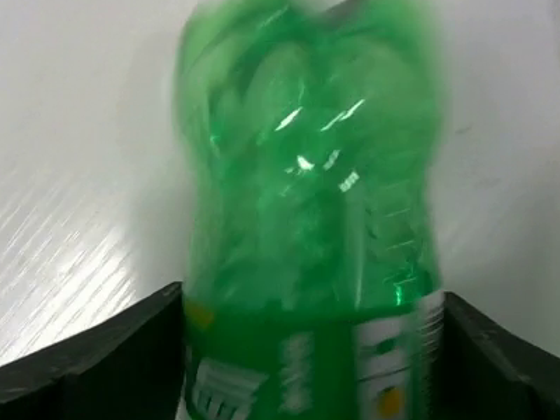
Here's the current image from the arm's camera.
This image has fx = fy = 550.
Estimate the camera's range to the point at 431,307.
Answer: 0.118 m
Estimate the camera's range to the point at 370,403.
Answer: 0.106 m
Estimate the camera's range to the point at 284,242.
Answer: 0.111 m
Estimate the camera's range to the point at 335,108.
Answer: 0.117 m
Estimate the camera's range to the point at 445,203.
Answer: 0.165 m
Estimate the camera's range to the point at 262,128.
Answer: 0.116 m
